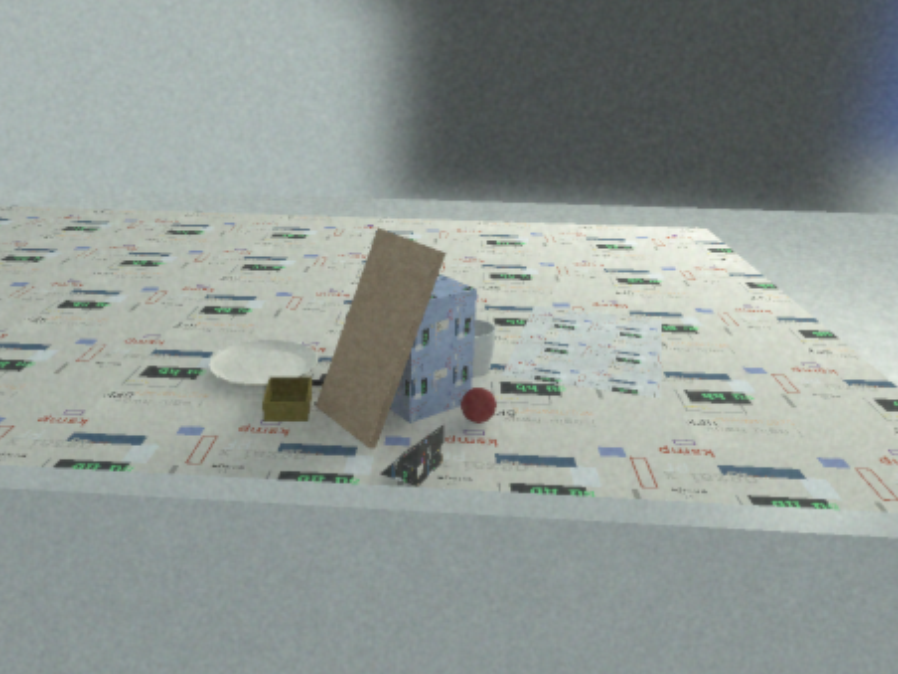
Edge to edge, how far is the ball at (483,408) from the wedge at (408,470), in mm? 84
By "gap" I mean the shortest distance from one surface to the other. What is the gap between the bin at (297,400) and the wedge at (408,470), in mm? 134
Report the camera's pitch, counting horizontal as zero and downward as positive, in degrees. 22
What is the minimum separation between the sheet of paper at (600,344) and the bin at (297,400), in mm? 262
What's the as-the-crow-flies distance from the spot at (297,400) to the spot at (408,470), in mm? 229
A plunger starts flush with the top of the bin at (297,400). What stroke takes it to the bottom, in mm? 24
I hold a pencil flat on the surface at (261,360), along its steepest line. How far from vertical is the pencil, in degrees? 89
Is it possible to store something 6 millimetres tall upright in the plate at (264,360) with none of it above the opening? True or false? True.
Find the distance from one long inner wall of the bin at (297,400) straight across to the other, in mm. 50
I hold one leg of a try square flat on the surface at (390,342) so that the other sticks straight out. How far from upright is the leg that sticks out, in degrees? 67
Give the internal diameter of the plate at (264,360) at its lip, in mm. 146
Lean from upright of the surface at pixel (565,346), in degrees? 90
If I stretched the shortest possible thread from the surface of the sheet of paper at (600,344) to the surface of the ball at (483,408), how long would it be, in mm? 118
